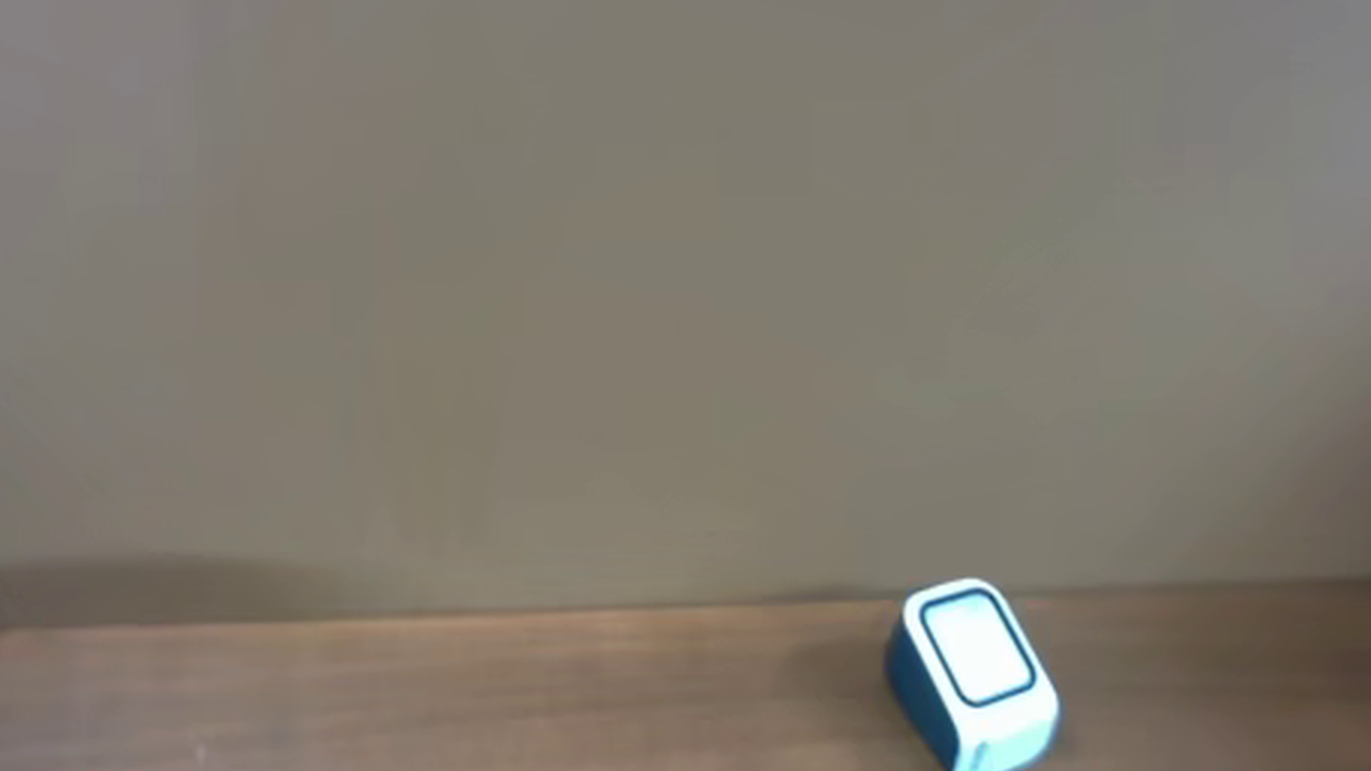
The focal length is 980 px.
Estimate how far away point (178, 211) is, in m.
0.509
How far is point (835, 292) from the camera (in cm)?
60.9
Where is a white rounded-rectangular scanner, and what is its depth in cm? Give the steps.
Location: (970, 682)
Edges: (919, 592), (1018, 767)
Size in the image = √((1018 − 919)² + (767 − 592)²) = 201 px
Physical size ≈ 14.0 cm
Distance from the camera = focal length × physical size ÷ size in the image = 980 × 14.0 ÷ 201 = 68.3 cm
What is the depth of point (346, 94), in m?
0.483
